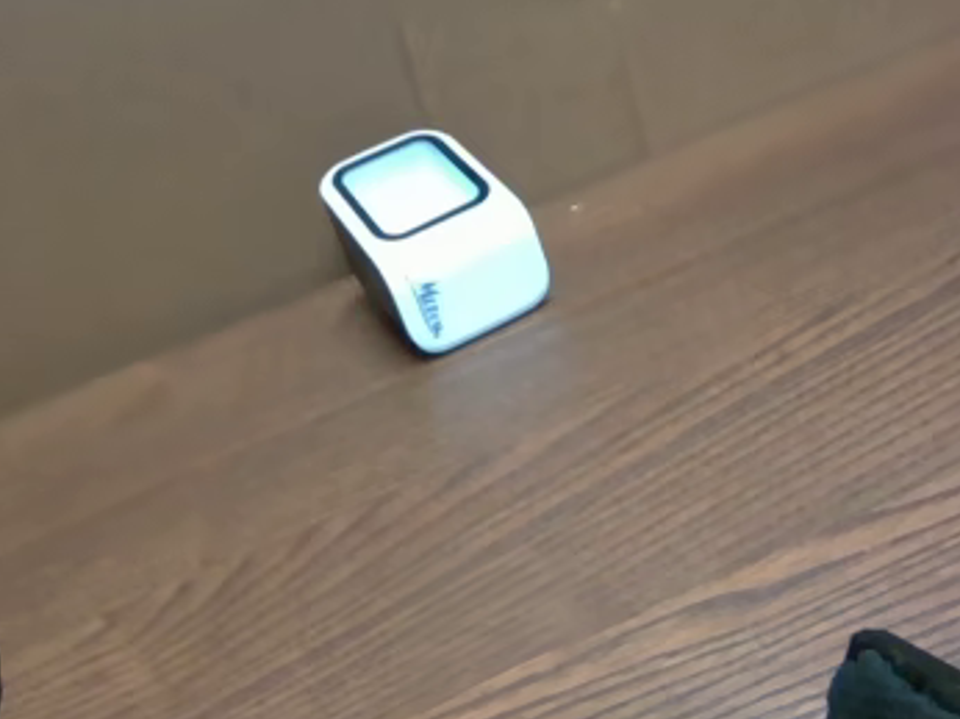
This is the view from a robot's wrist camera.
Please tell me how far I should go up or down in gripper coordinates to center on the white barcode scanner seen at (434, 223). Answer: down by 8.4 centimeters
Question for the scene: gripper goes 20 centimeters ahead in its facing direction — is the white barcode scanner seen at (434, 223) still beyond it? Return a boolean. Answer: true
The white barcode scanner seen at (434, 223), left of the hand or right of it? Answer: right
